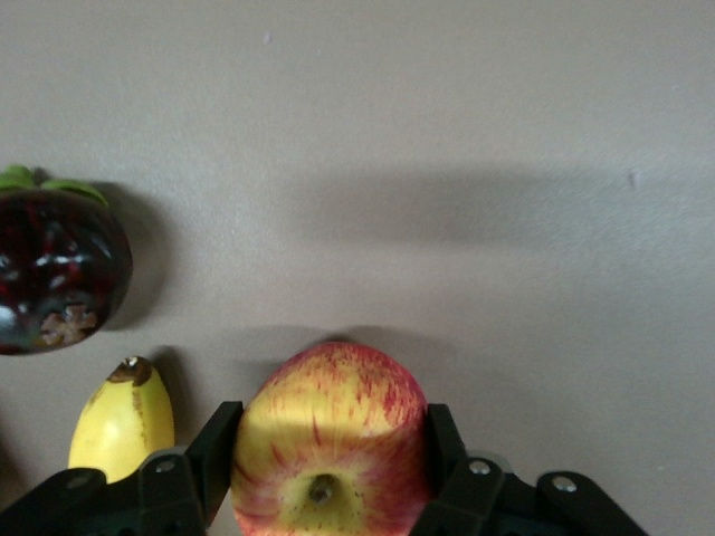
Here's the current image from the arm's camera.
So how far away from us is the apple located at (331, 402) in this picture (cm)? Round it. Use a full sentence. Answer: Measured from the camera, the apple located at (331, 402) is 13 cm away.
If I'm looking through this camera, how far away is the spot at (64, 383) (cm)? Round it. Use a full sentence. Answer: In camera coordinates, the spot at (64, 383) has a depth of 19 cm.
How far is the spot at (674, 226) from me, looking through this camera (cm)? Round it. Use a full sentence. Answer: The spot at (674, 226) has a depth from the camera of 18 cm.
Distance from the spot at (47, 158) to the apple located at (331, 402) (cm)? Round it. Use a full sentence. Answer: The estimated distance from the spot at (47, 158) to the apple located at (331, 402) is 16 cm.
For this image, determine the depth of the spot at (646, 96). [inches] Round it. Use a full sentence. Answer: The z-distance from the camera to the spot at (646, 96) is 7 in.
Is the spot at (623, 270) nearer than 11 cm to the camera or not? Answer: No.
